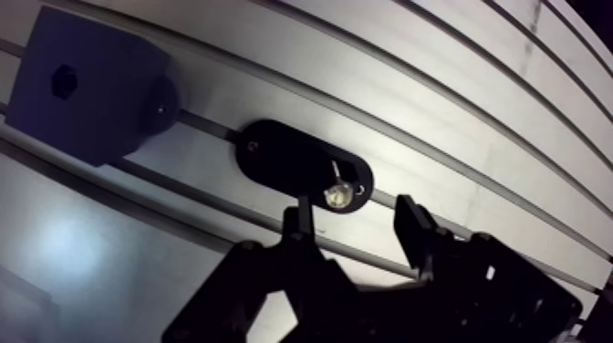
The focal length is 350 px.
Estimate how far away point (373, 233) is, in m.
0.270
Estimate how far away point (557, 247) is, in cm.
30.5
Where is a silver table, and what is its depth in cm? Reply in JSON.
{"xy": [457, 119], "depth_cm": 26.2}
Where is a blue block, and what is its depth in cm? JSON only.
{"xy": [91, 92], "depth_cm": 16.2}
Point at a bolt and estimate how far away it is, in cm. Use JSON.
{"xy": [340, 193], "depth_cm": 23.3}
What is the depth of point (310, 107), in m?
0.247
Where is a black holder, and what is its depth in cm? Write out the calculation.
Location: (283, 155)
Endpoints: (234, 138), (372, 195)
Size in pixels = √((372 - 234)² + (195 - 138)²) = 149 px
Real size ≈ 10.7 cm
Depth = focal length × real size / size in pixels = 350 × 10.7 / 149 = 25.1 cm
